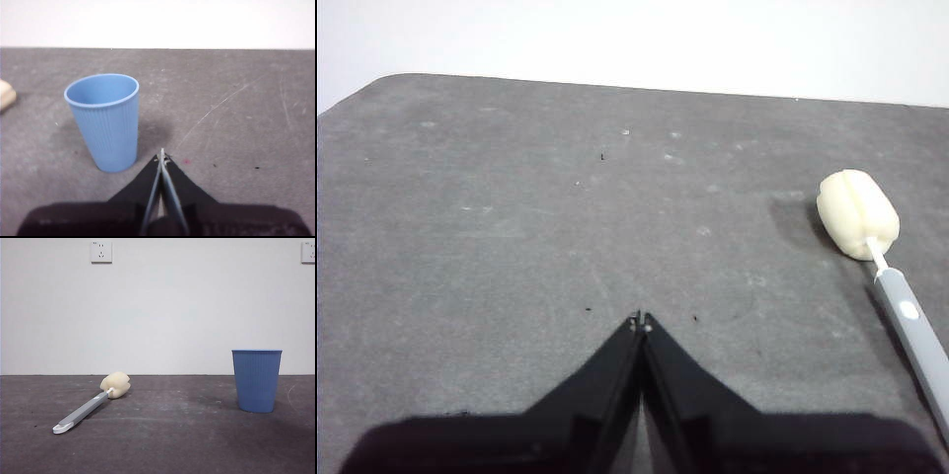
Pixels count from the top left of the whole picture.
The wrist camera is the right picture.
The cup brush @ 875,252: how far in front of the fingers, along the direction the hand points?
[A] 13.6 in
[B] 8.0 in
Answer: B
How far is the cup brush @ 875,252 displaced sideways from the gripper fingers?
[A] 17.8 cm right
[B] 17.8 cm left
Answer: A
